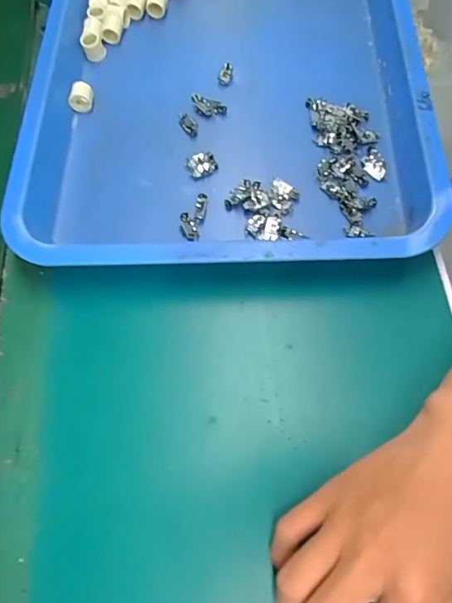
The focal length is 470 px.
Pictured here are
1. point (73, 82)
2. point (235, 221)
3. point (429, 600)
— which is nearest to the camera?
point (429, 600)

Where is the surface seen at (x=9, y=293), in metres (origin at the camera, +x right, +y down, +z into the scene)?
(-0.172, -0.007, 0.384)

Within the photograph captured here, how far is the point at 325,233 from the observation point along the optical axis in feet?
1.242

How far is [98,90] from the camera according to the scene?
461 mm

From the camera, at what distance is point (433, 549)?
9.22 inches

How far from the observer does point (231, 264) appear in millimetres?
339

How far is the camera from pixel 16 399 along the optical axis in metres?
0.350

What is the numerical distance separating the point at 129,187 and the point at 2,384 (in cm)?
18.6

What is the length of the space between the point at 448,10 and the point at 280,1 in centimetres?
103.7

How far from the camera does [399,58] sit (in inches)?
16.56

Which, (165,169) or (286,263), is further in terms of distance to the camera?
(165,169)

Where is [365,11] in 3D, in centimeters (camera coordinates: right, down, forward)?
(14.5, -29.9, 47.9)

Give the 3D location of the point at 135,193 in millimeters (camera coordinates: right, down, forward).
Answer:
(-77, -92, 405)

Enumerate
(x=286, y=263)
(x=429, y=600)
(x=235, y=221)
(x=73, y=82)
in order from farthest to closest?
(x=73, y=82)
(x=235, y=221)
(x=286, y=263)
(x=429, y=600)

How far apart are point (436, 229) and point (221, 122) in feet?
0.694

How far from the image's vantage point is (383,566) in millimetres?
230

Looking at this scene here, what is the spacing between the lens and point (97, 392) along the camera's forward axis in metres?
0.371

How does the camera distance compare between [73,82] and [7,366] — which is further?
[73,82]

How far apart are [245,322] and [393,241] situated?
13.5 cm

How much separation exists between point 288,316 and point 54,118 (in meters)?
0.268

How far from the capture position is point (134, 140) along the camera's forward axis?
1.409ft

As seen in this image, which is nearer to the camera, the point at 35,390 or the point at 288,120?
the point at 35,390

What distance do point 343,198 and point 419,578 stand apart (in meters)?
0.272
